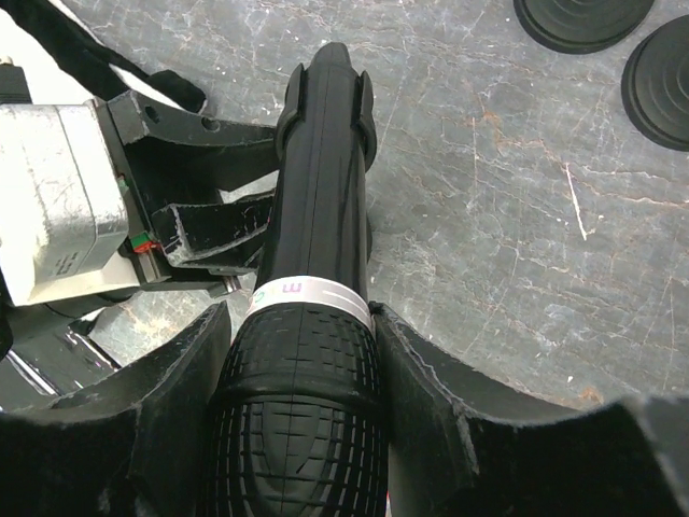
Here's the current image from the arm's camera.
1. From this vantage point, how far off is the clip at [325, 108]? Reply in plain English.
The clip at [325, 108] sits 7.2 inches from the camera.
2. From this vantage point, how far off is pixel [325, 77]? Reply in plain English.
Pixel [325, 77] sits 7.7 inches from the camera.
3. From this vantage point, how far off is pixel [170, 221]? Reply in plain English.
Pixel [170, 221] sits 6.6 inches from the camera.
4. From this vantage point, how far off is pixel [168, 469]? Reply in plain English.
Pixel [168, 469] sits 2.9 inches from the camera.
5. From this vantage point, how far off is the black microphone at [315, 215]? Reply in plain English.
The black microphone at [315, 215] sits 5.8 inches from the camera.
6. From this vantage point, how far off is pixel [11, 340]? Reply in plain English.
Pixel [11, 340] sits 8.0 inches from the camera.
